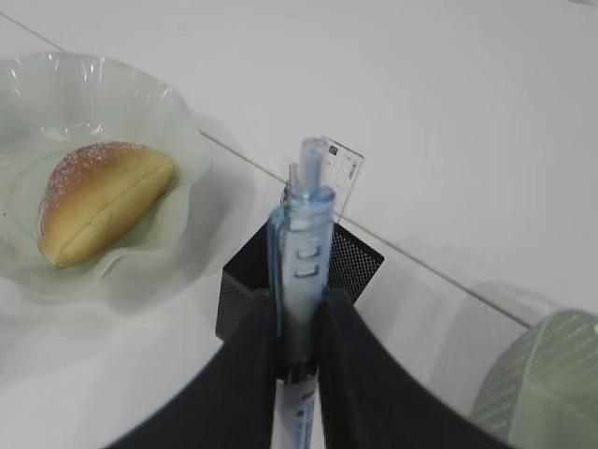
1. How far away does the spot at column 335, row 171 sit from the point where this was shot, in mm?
271 millimetres
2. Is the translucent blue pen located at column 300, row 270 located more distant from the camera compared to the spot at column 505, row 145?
no
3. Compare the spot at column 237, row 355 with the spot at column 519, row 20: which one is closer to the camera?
the spot at column 237, row 355
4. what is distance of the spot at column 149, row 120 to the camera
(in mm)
406 millimetres
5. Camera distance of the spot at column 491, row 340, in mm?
386 millimetres
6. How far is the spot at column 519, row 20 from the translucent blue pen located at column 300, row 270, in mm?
705 millimetres
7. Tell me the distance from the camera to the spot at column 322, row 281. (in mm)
112 millimetres
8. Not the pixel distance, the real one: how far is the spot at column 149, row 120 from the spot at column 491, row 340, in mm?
348 millimetres
